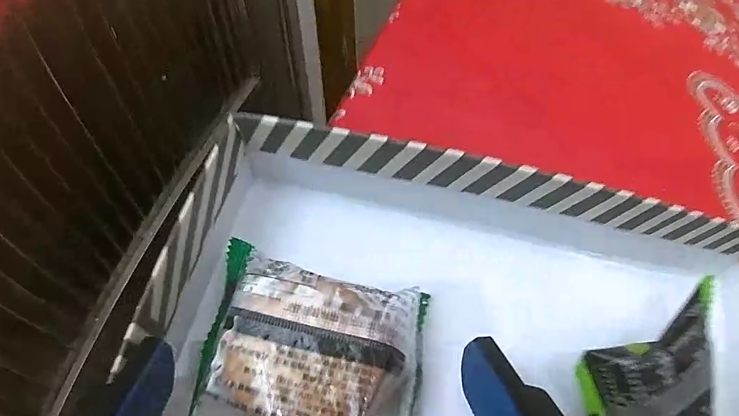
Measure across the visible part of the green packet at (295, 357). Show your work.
Real span ≈ 6.6 cm
Endpoints: (208, 333), (417, 391)
Apparent span = √((417 - 208)² + (391 - 333)²) = 217 px
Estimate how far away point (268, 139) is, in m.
0.15
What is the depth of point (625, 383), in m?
0.10
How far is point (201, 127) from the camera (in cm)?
45.9
